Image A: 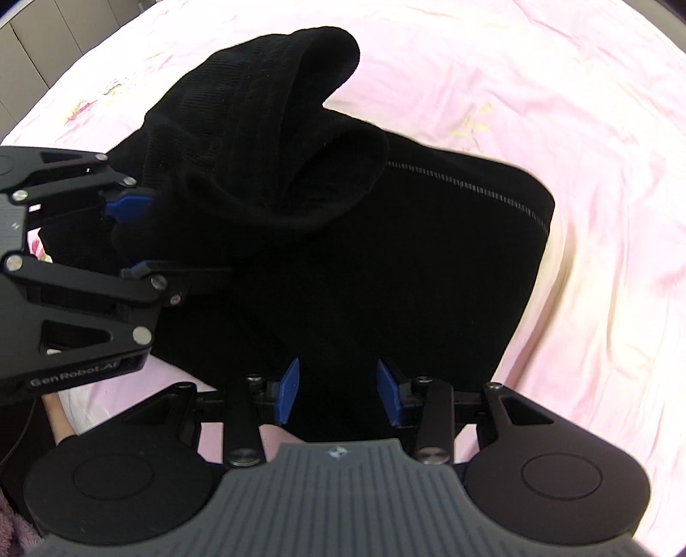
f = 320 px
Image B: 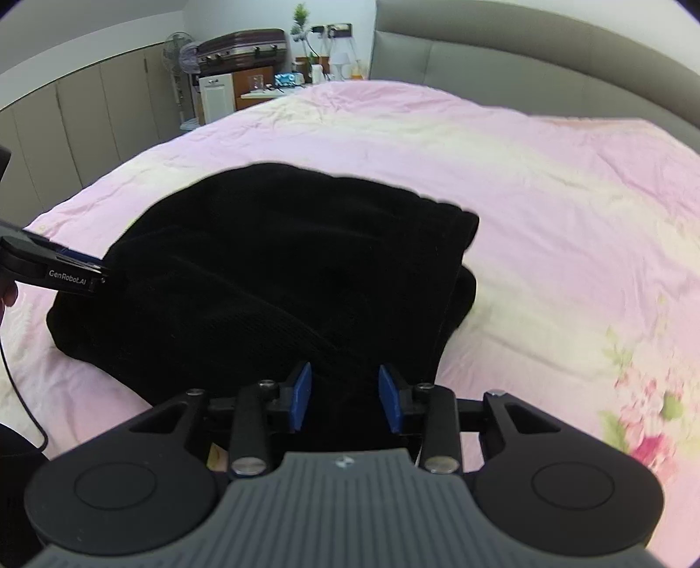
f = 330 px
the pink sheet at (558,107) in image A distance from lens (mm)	280
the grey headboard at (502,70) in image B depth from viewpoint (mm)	866
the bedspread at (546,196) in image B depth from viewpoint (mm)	419
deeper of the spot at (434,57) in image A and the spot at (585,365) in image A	spot at (434,57) in image A
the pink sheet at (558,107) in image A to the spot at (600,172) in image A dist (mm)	105
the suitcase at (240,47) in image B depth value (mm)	1400
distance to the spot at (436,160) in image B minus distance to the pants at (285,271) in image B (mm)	311
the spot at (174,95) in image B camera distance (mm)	2348
